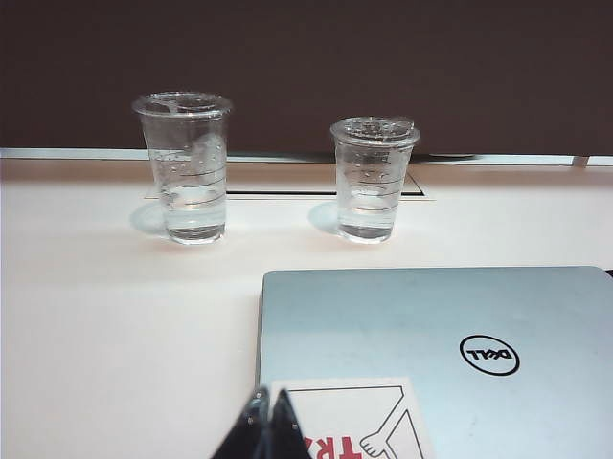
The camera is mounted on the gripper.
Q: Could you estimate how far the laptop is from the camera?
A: Around 32.0 cm.
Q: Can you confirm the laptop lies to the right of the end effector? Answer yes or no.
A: Yes.
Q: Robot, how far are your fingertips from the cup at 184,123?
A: Around 36.3 cm.
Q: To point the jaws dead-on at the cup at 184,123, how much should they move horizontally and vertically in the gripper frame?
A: 11.7 cm left and 3.1 cm down.
